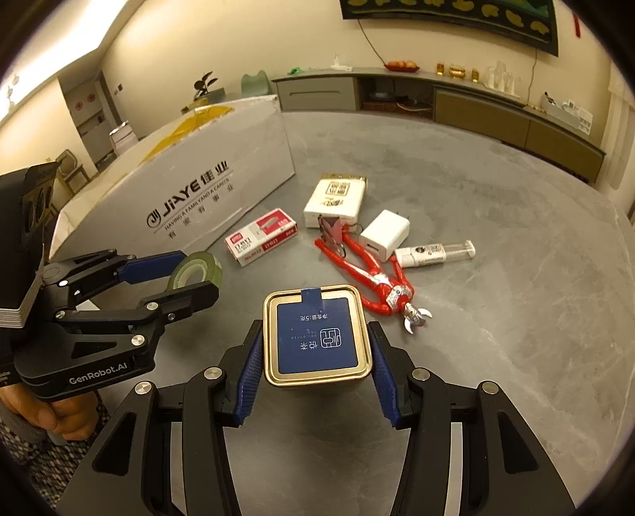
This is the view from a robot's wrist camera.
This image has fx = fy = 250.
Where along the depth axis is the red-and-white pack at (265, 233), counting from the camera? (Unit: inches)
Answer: 9.5 inches
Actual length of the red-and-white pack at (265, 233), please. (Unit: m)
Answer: 0.071 metres
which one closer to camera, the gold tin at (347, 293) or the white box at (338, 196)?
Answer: the gold tin
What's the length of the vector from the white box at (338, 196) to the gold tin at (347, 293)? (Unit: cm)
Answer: 15.4 centimetres
